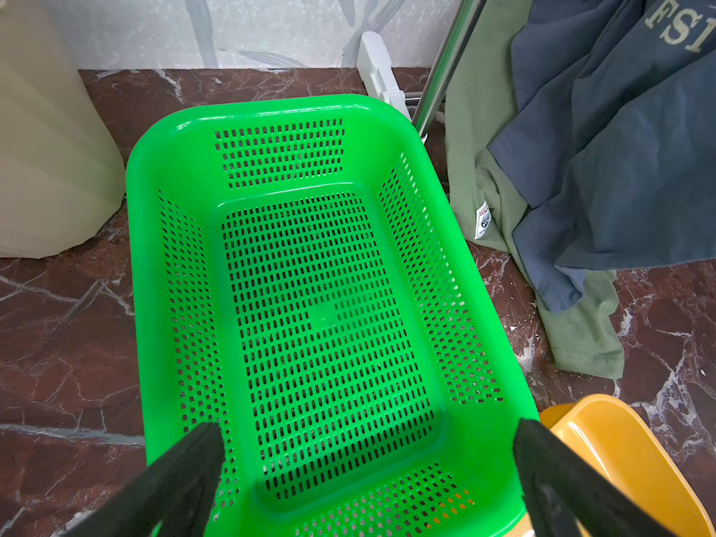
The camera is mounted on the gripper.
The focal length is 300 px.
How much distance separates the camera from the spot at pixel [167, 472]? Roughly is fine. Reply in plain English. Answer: 7cm, roughly.
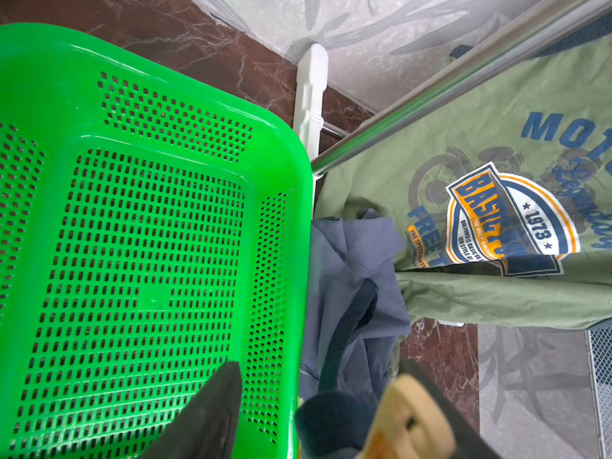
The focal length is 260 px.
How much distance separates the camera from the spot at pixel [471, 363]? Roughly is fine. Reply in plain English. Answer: 56cm, roughly.
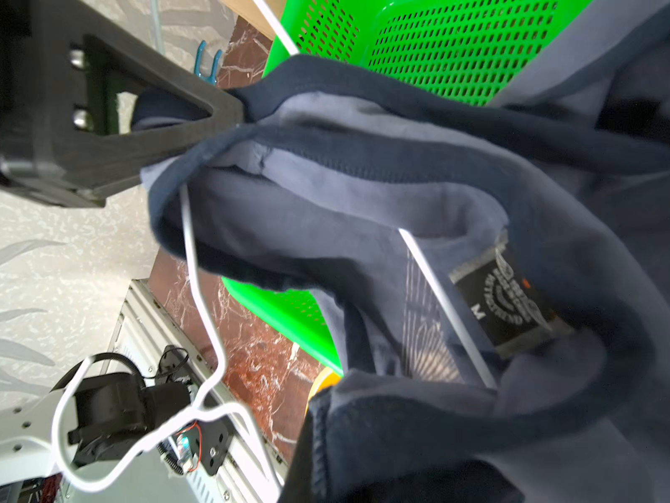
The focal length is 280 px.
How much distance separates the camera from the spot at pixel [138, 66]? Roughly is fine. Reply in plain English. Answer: 12cm, roughly.
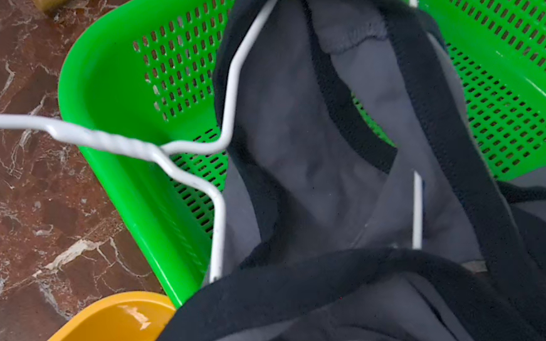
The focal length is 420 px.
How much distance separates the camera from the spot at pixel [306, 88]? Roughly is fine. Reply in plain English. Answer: 21cm, roughly.
